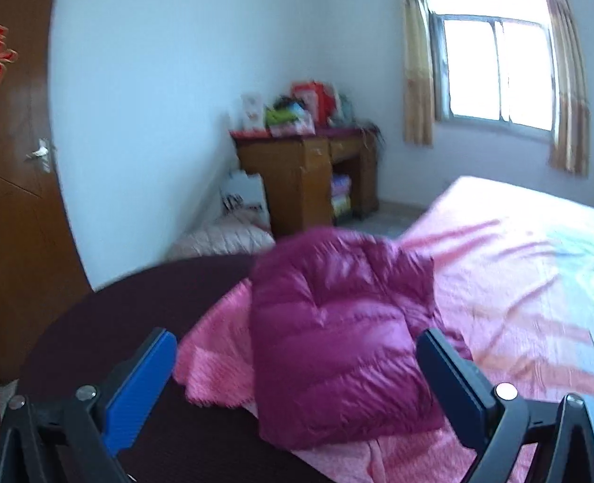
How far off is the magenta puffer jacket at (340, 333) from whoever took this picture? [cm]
It's 26.1 centimeters away.
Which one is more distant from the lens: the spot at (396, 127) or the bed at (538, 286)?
The spot at (396, 127) is more distant.
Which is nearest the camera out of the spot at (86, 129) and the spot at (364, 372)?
The nearer one is the spot at (364, 372).
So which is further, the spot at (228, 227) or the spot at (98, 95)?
The spot at (228, 227).
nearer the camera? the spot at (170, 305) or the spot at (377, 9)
I'd say the spot at (170, 305).
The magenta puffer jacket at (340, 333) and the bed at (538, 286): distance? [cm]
The distance is about 47.5 centimeters.
